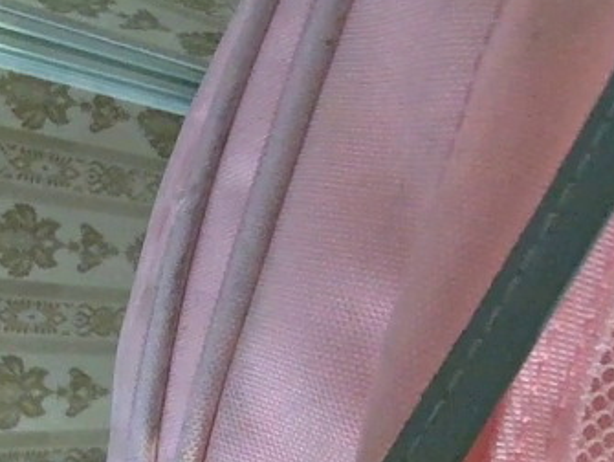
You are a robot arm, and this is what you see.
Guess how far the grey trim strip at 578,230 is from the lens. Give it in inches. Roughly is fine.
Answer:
3 inches
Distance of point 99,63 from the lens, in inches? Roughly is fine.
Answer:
28 inches
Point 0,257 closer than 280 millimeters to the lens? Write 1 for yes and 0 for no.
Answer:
0
